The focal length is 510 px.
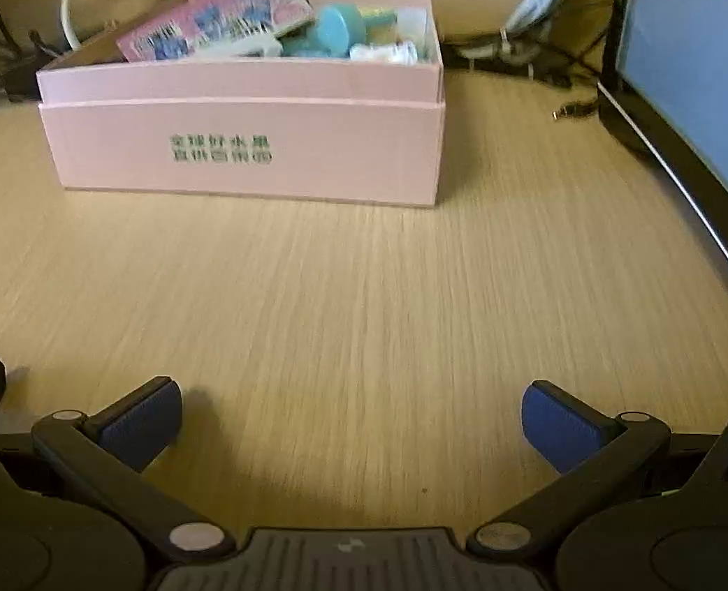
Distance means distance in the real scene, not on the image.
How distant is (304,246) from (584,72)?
30.0 centimetres

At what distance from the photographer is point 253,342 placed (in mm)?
177

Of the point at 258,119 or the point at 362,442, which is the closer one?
the point at 362,442

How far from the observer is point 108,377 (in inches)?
6.40

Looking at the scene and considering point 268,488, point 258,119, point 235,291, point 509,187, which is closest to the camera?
point 268,488

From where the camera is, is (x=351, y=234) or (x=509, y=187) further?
(x=509, y=187)

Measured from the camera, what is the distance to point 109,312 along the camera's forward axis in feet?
0.607

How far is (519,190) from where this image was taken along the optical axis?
258 millimetres

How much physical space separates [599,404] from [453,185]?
0.455 ft

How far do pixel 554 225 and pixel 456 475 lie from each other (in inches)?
5.56

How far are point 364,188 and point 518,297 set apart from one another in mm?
88

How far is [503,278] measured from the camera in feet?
0.673

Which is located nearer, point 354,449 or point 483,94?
point 354,449

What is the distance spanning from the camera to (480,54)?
37.7cm

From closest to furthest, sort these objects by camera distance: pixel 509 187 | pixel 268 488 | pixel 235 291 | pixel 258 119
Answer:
pixel 268 488 < pixel 235 291 < pixel 258 119 < pixel 509 187

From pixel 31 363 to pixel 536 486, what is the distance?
17.4cm

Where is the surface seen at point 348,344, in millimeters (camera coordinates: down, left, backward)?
(17, 5, -178)

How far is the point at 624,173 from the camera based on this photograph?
27.8cm

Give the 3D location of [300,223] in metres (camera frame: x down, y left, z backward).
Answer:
(-0.032, 0.028, -0.230)

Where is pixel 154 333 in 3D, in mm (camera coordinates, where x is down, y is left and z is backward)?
(14, 75, -179)

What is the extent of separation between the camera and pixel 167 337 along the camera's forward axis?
0.582 feet

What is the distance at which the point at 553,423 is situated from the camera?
0.392 feet

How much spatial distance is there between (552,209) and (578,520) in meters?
0.206
